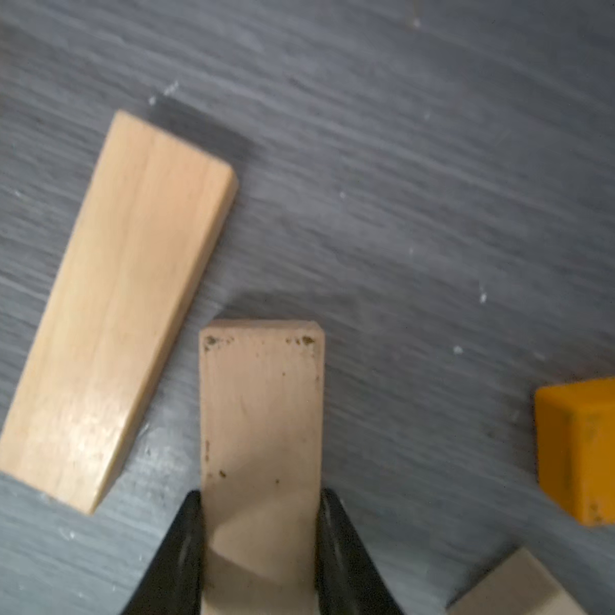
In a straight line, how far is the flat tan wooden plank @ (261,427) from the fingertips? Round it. approx. 3 cm
